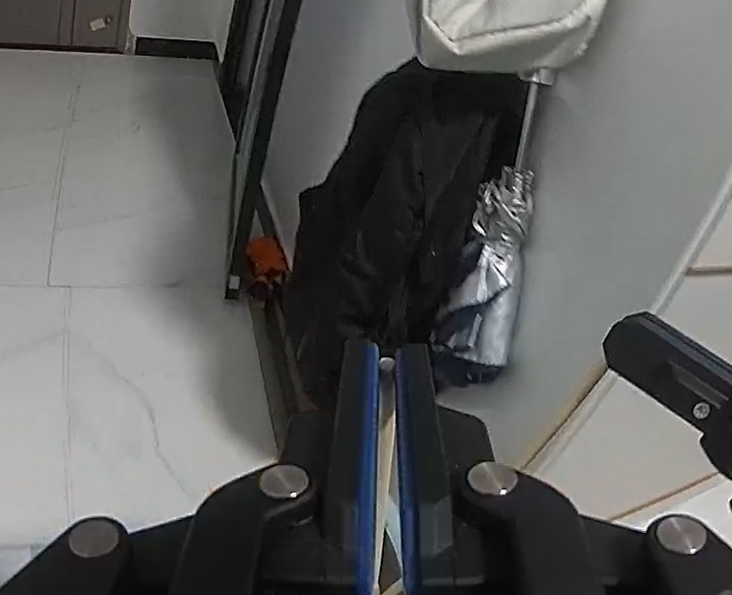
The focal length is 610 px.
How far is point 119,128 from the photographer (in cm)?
173.8

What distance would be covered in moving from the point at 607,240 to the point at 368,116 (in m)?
0.299

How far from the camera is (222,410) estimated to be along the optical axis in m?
1.078

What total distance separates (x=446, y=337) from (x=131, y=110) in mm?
1632

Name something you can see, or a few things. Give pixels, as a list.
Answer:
- pale wooden chopstick (379,518)

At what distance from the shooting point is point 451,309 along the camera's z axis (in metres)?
0.589

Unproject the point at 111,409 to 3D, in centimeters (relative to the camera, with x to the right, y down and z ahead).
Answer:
(-44.8, 20.8, 100.1)

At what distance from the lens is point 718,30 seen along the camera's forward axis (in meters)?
0.371

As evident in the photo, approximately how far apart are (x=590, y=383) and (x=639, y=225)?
0.156 metres

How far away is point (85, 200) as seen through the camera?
1420mm

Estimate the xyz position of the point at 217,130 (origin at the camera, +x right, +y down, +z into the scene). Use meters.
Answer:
(-0.482, -0.530, 1.869)

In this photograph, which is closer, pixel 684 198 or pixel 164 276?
pixel 684 198

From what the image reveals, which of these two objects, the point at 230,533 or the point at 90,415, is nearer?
the point at 230,533

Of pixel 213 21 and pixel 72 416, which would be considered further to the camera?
pixel 213 21

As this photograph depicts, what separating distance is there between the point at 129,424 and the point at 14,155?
964 millimetres

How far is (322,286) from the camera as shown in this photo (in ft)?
2.319

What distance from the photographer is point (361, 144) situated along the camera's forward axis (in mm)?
664

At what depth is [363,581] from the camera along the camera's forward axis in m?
0.071
